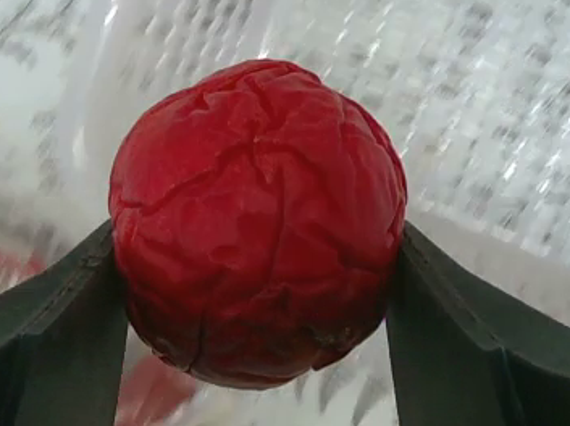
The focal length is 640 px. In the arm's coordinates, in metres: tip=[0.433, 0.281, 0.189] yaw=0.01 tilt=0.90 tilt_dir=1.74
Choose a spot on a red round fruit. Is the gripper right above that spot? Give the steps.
Red round fruit: pixel (257, 192)
Where the gripper would land: (261, 233)
Offset right in the image ≈ 0.007 m
Offset up in the image ≈ 0.012 m
Image right, in the arm's axes = (cos(yaw), sin(yaw)) = (cos(0.01), sin(0.01)) = (1.000, 0.010)
Image up, in the arm's axes = (-sin(yaw), cos(yaw)) = (-0.010, 1.000)
Move = offset right × image right + offset up × image up = 0.007 × (1.000, 0.010) + 0.012 × (-0.010, 1.000) = (0.007, 0.012) m
Target = tip + move = (0.433, 0.281) + (0.007, 0.012) = (0.440, 0.293) m
Distance to move = √(0.007² + 0.012²) = 0.014 m
Lined up (within 0.02 m)? 0.014 < 0.02, so yes
